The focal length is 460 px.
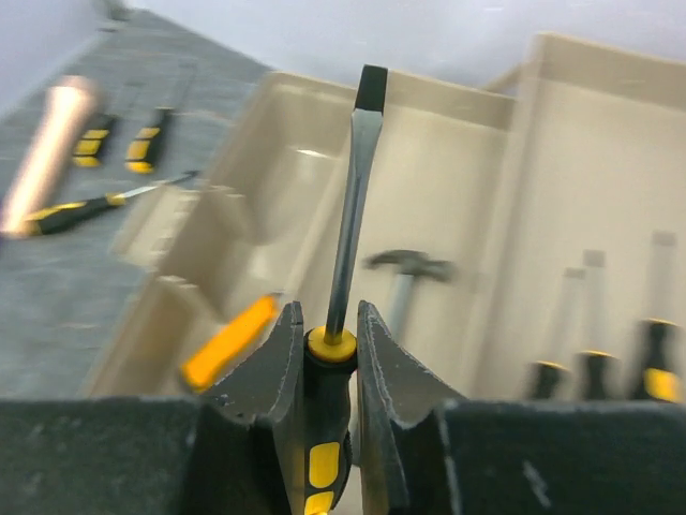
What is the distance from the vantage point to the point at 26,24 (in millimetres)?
669

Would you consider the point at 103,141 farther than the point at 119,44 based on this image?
No

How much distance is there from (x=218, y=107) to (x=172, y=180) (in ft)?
0.424

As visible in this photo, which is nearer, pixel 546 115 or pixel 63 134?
pixel 546 115

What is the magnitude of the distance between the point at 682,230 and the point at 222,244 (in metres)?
0.407

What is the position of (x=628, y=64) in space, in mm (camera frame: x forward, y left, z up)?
(350, -217, 146)

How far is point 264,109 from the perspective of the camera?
50.8 cm

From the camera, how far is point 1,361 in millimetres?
483

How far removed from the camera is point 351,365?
12.2cm

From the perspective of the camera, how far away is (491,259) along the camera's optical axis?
0.274 metres

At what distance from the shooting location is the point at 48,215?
530 millimetres

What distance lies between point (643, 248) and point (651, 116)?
124mm

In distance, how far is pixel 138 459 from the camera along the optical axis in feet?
0.102

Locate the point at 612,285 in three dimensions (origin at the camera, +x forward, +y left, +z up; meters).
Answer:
(0.301, -0.176, -0.019)

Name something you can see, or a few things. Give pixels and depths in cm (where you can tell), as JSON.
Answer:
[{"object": "toolbox", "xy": [637, 140], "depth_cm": 35.6}, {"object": "black-and-yellow screwdriver", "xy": [355, 204]}]

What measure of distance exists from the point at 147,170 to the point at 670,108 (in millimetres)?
545

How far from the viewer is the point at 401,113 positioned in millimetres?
457

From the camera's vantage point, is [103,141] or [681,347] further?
[103,141]
